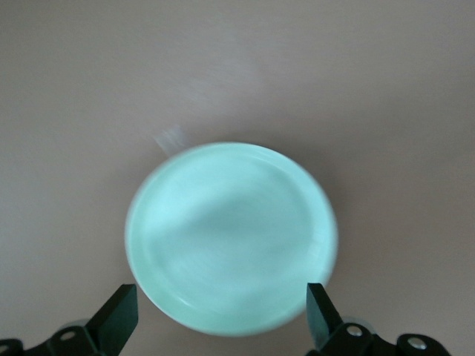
Operator: How far do the fingertips need to slide left or right to match up with the green plate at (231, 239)?
Robot: 0.002 metres right
Operator: Quick check: fingertips to the green plate, along the approach axis, how far?
Robot: 0.109 metres
